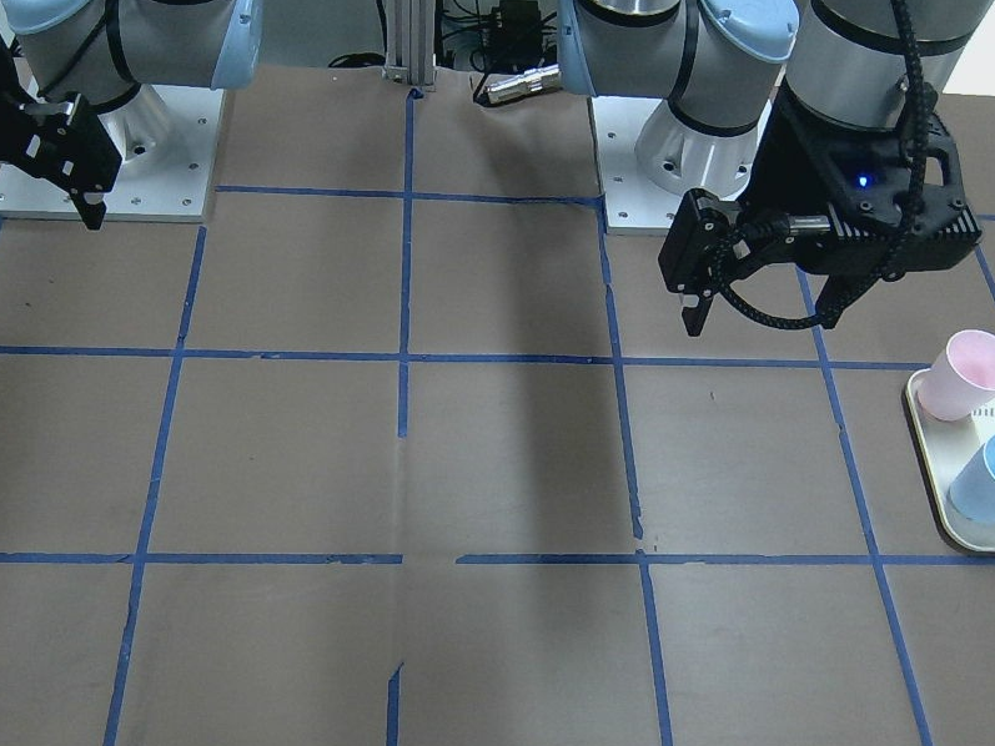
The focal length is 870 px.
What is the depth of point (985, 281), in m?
1.068
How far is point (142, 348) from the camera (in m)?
0.958
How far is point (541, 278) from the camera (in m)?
1.037
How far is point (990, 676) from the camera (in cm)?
82.4
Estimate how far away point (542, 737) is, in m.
0.774
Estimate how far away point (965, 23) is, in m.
0.381
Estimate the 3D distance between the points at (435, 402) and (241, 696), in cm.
35.7
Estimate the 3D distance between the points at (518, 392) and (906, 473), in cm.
42.2
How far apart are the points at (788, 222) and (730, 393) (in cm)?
48.5
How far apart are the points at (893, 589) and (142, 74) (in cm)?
95.3
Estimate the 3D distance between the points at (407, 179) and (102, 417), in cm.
47.1
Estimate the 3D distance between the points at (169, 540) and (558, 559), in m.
0.384
